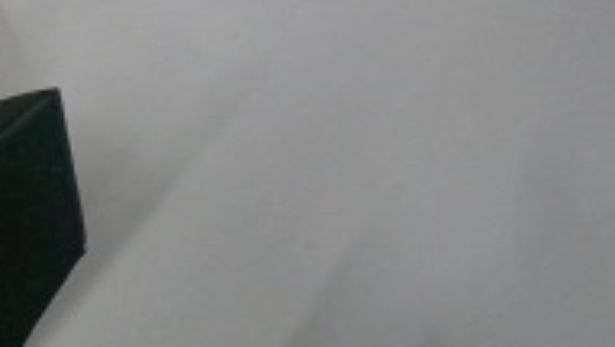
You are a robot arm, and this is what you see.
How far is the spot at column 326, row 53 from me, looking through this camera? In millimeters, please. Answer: 188 mm
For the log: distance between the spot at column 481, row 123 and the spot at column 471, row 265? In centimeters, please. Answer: 3.8 cm
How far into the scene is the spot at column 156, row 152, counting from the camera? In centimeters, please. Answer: 17.8 cm
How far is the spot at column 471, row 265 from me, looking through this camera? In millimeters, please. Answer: 148 mm
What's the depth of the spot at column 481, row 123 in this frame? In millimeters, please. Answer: 168 mm
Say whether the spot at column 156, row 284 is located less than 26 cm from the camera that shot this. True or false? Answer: true
